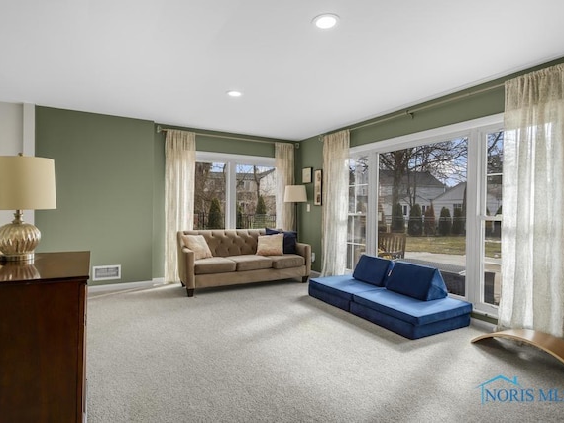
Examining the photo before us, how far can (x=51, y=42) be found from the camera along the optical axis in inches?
102

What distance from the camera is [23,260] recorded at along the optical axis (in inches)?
66.0

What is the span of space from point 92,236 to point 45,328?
3.79 m

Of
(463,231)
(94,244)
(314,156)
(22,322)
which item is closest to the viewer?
(22,322)

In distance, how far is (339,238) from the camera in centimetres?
538

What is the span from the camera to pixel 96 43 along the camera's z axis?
261cm

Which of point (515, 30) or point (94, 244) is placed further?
point (94, 244)

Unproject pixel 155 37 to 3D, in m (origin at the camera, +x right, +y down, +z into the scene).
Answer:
(-0.98, -1.34, 2.53)

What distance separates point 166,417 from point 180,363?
0.67 metres

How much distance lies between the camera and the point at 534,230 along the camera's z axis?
9.89 feet

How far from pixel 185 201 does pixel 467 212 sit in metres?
3.96

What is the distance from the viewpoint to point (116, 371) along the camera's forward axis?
2.42 meters

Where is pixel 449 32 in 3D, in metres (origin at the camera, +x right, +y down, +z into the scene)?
(1.23, -1.32, 2.51)

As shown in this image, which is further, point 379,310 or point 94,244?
point 94,244

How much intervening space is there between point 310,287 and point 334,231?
123 centimetres

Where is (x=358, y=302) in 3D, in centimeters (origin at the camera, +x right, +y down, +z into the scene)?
(84, 101, 373)

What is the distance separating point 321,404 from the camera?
2094 millimetres

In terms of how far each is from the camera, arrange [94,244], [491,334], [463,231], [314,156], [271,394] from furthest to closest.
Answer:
[314,156] > [94,244] > [463,231] > [491,334] > [271,394]

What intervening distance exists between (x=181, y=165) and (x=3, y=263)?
3855 millimetres

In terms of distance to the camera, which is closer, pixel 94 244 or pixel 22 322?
pixel 22 322

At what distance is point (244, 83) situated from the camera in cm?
353

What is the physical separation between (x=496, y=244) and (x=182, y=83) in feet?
12.1

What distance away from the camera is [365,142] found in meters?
5.04
